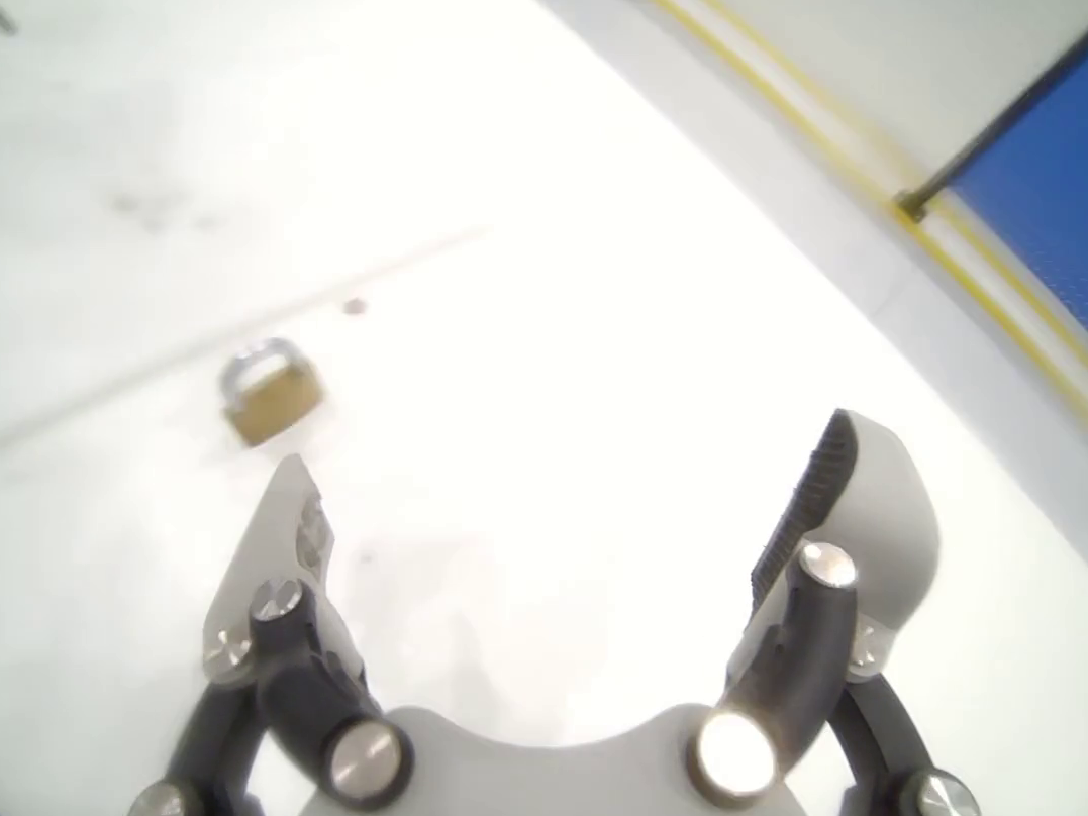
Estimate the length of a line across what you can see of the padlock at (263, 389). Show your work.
Real size ≈ 4.5 cm
Endpoints: (224, 414), (310, 362)
Apparent size = sqrt((310 - 224)^2 + (414 - 362)^2) = 100 px
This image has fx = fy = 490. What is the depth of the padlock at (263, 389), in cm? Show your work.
Distance = focal length * real size / apparent size = 490 * 4.5 / 100 = 22.1 cm
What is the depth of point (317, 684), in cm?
7.1
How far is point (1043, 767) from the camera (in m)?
0.295
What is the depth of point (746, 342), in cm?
36.5
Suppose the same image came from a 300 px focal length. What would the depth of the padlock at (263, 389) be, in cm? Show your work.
Distance = focal length * real size / apparent size = 300 * 4.5 / 100 = 13.5 cm
